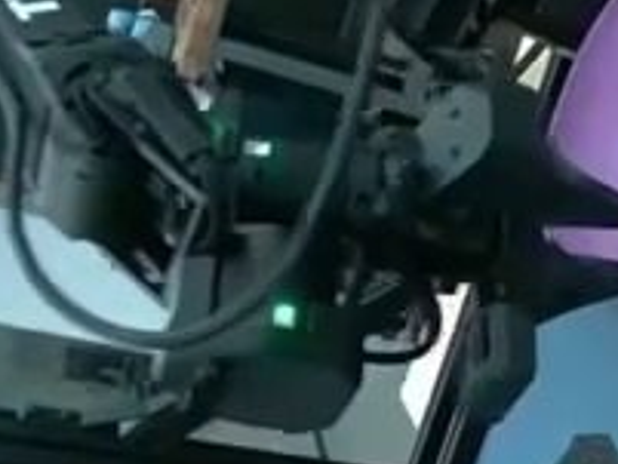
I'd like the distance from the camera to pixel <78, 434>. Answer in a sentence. Pixel <78, 434> sits 64cm from the camera.
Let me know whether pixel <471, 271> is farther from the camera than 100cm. No
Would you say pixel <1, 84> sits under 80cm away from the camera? Yes
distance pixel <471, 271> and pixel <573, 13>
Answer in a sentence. Between pixel <471, 271> and pixel <573, 13>, the distance is 25cm.
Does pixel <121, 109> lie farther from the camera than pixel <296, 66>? No
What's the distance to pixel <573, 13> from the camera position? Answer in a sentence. The camera sees pixel <573, 13> at a depth of 60cm.
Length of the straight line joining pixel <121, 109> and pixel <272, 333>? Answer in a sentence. distance from pixel <121, 109> to pixel <272, 333> is roughly 11cm
